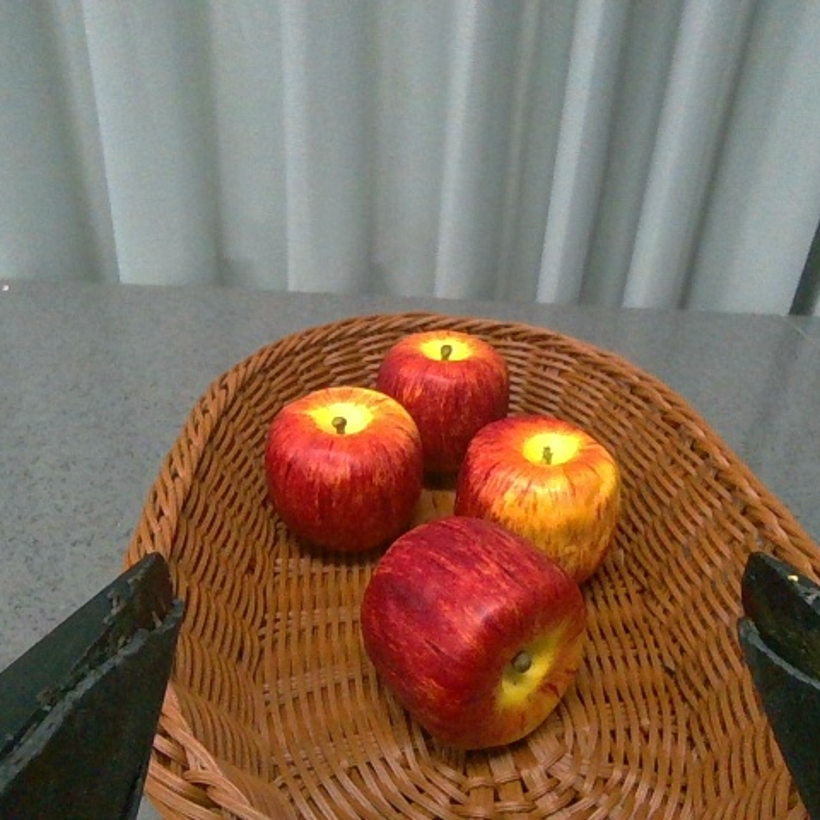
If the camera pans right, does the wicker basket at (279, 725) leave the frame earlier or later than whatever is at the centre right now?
earlier
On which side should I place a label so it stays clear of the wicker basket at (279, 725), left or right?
right
